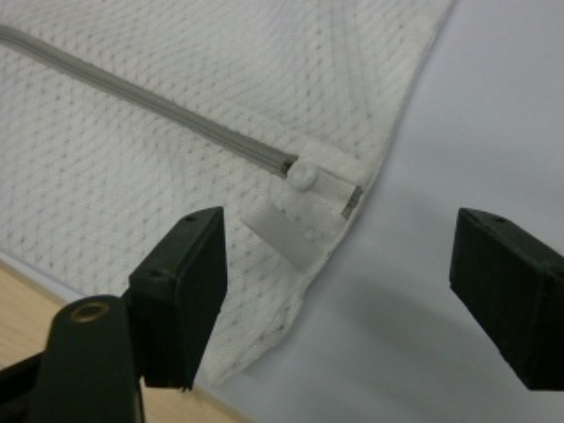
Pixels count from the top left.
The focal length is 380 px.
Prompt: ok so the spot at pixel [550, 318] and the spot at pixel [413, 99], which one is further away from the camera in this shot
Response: The spot at pixel [413, 99].

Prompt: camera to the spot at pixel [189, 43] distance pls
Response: 19.0 cm.

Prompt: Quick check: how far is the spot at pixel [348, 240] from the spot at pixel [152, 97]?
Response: 11.3 cm.

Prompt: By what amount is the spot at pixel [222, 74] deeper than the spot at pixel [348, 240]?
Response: 2.7 cm.

